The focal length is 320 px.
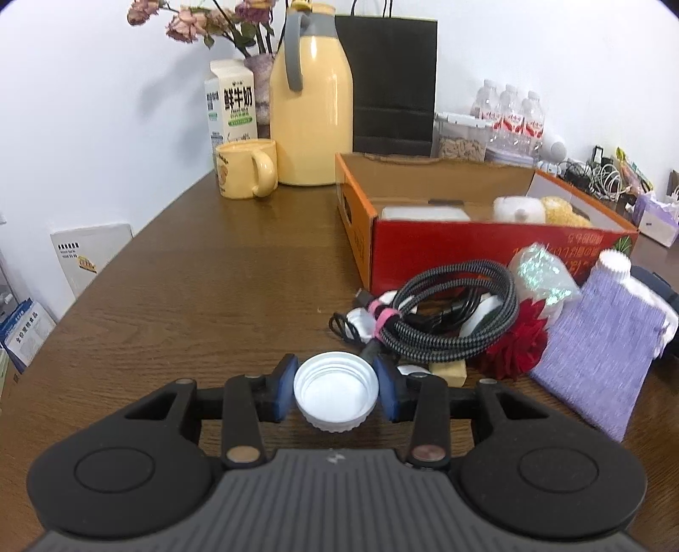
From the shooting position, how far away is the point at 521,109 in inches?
23.20

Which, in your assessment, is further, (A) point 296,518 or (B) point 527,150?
(B) point 527,150

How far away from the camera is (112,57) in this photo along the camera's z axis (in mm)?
509

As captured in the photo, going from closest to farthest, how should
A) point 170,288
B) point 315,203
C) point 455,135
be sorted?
point 170,288
point 315,203
point 455,135

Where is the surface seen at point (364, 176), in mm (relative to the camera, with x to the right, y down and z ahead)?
(35, -143, 403)

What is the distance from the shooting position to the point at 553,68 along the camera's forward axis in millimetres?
529

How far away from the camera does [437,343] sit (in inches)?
6.38

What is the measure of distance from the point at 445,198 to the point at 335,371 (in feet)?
1.25

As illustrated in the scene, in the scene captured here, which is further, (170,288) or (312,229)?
(312,229)

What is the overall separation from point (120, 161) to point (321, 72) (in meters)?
0.65

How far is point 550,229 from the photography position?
215 mm

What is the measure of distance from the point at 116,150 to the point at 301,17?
2.171 feet

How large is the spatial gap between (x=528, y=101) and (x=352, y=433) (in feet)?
2.67

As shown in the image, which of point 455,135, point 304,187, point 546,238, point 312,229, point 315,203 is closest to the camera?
point 546,238

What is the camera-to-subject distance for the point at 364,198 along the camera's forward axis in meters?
0.23

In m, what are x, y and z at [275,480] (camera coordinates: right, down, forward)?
(-0.012, 0.037, 0.051)

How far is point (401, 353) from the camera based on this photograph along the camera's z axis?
0.562ft

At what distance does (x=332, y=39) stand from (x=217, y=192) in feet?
1.04

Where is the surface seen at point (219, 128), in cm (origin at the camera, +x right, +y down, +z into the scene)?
(-21.7, -28.3, 50.1)

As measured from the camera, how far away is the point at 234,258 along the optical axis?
30.8 centimetres

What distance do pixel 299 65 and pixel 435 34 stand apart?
0.995 feet

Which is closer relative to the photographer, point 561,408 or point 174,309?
point 561,408

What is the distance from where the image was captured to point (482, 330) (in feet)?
0.51
